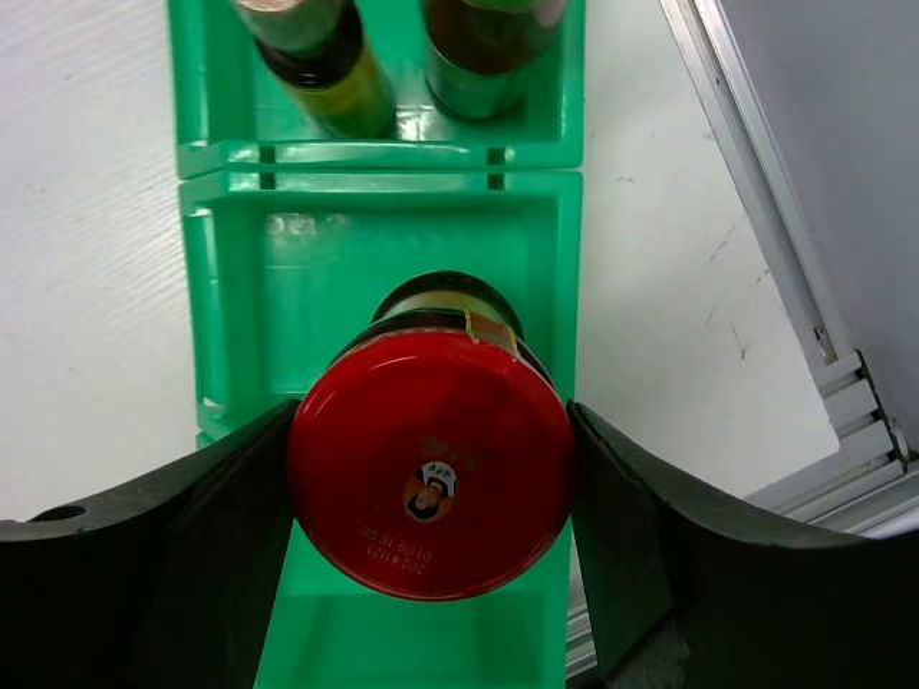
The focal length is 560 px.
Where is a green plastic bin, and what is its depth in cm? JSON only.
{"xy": [237, 121], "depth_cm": 26.9}
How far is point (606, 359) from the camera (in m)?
0.317
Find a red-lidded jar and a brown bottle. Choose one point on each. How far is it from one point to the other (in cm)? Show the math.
Red-lidded jar: pixel (432, 445), depth ≈ 12.1 cm
Brown bottle: pixel (483, 50), depth ≈ 19.4 cm
Difference in the image plane ≈ 12.6 cm
Depth difference = 19.4 - 12.1 = 7.3 cm
Total distance = √(difference in the image plane² + depth difference²) = √(12.6² + 7.3²) = 14.6 cm
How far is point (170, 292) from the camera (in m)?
0.301
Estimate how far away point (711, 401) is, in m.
0.324
